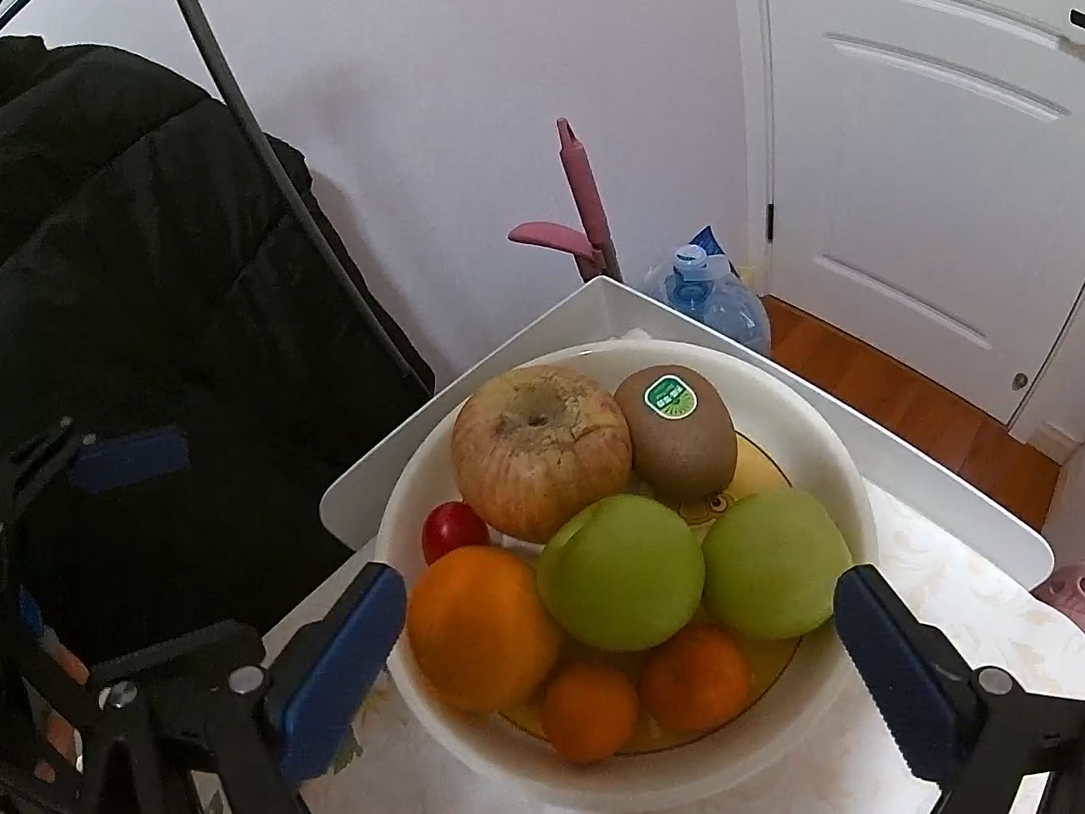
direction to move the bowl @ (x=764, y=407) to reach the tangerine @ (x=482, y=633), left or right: left
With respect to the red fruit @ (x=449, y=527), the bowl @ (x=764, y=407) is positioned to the right in the frame.
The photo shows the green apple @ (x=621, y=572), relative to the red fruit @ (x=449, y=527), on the right.
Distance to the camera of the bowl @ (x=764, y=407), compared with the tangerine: farther.
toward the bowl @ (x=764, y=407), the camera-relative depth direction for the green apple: farther
